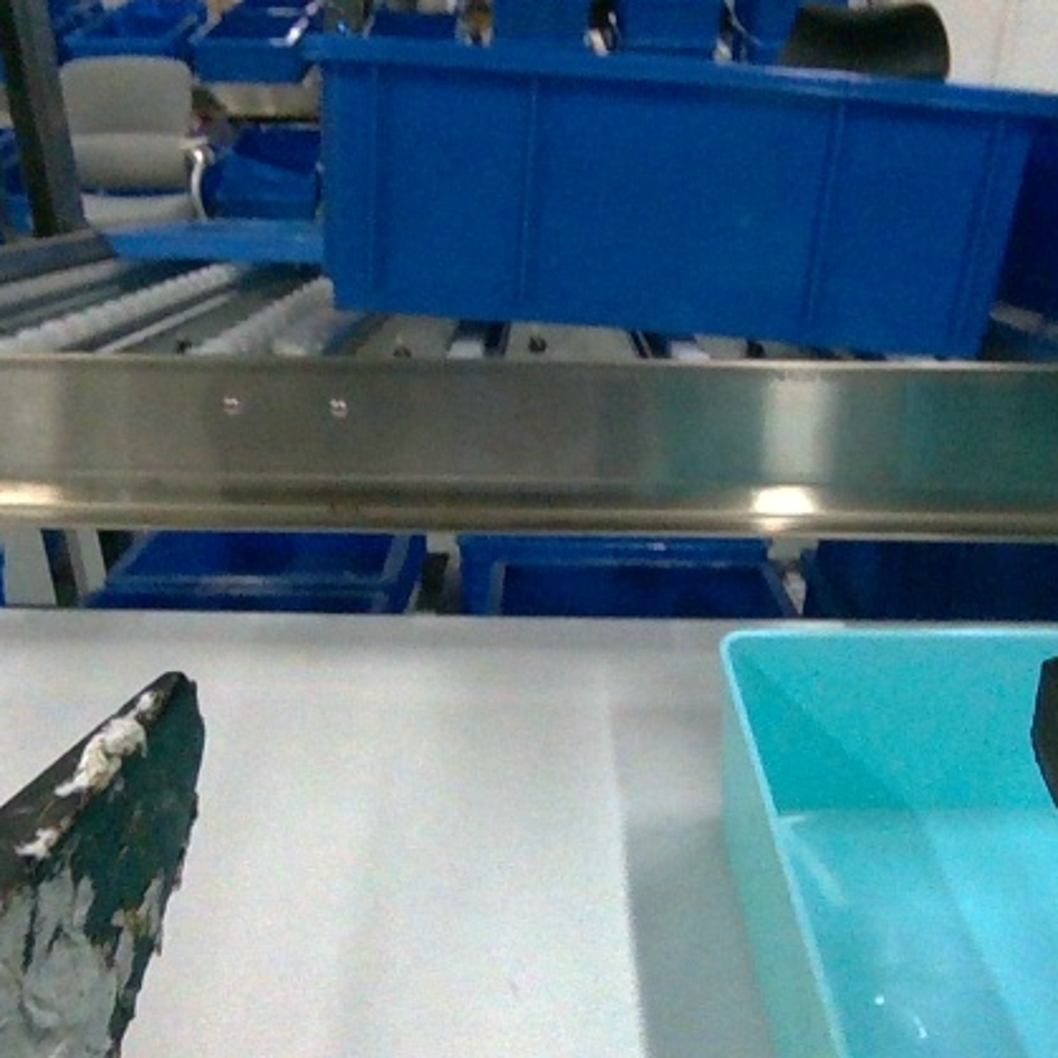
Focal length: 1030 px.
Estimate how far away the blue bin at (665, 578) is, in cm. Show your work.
Physical span ≈ 37.9 cm
Edge pixels: (462, 575), (778, 580)
Span in pixels = √((778 − 462)² + (580 − 575)²) = 316 px
Depth = focal length × physical span / span in pixels = 1030 × 37.9 / 316 = 123.5 cm
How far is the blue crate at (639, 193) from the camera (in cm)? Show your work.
Physical span ≈ 43.3 cm
Edge pixels: (327, 168), (1006, 224)
Span in pixels = √((1006 − 327)² + (224 − 168)²) = 681 px
Depth = focal length × physical span / span in pixels = 1030 × 43.3 / 681 = 65.5 cm
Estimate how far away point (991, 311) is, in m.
0.729
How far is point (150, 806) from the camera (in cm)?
8.7
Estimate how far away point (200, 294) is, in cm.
100.9
